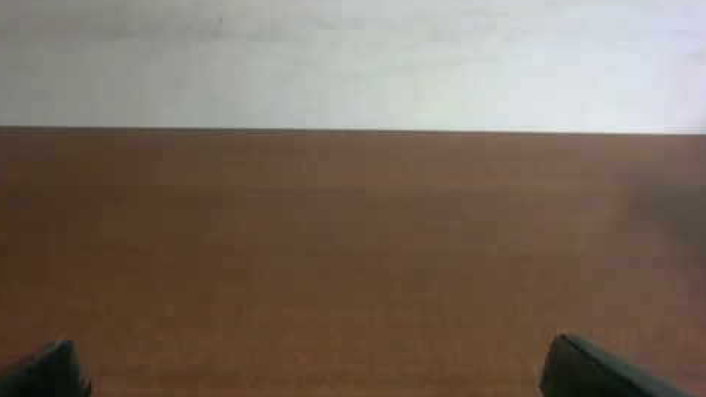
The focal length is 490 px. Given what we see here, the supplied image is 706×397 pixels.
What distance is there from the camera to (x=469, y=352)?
0.319m

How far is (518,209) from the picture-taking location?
471 mm

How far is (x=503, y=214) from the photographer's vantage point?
46.5 cm

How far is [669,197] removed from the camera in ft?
1.633

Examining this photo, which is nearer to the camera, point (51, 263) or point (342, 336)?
point (342, 336)

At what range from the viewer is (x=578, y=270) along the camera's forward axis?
0.396 m

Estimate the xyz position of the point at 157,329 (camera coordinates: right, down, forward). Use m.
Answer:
(-0.135, 0.090, 0.326)

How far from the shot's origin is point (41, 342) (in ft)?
1.020

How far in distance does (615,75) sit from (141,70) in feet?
1.903

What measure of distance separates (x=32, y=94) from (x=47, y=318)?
40.2 cm

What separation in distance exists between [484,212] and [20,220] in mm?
437

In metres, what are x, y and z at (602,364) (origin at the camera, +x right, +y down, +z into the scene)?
(0.040, 0.027, 0.081)

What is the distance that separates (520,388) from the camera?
297 mm

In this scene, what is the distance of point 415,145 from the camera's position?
1.939 feet

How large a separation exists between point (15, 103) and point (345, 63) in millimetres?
438

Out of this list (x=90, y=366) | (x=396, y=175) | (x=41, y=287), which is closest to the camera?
(x=90, y=366)

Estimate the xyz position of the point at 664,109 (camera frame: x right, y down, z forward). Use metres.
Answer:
(0.386, -0.111, 0.622)

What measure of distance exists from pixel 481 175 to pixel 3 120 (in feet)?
2.031

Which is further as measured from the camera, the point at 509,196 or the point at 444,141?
the point at 444,141

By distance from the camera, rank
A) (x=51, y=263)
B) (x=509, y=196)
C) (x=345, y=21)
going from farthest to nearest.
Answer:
(x=345, y=21) → (x=509, y=196) → (x=51, y=263)

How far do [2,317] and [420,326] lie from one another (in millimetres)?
296

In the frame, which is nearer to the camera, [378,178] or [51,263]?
[51,263]

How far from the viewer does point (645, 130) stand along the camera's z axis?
63.6cm
